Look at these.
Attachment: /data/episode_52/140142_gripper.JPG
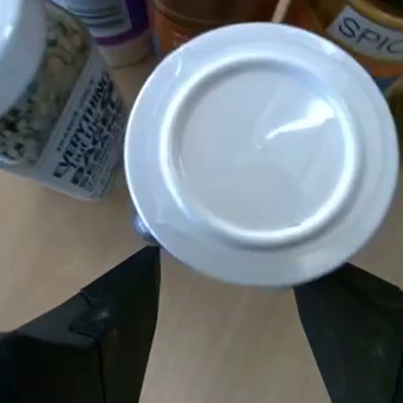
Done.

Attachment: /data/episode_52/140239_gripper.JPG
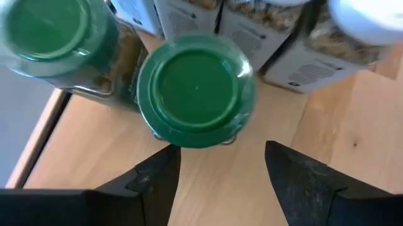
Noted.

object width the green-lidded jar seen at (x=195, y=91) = 45 millimeters
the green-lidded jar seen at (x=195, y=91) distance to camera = 75 millimeters
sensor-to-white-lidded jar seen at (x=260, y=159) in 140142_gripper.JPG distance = 58 millimeters
